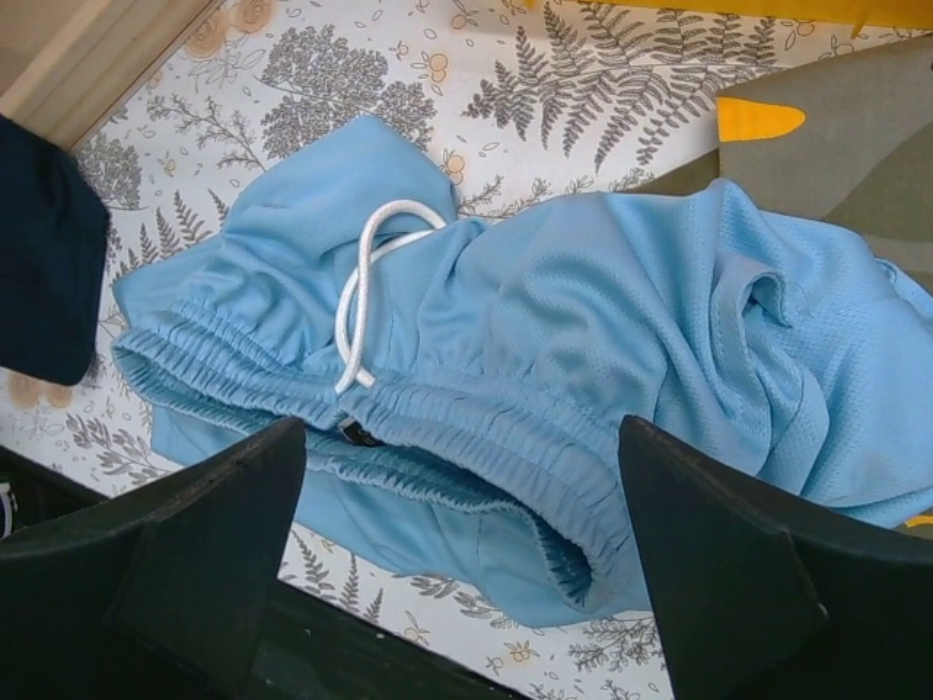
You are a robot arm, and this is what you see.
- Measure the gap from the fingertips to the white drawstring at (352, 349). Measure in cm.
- 16.3 centimetres
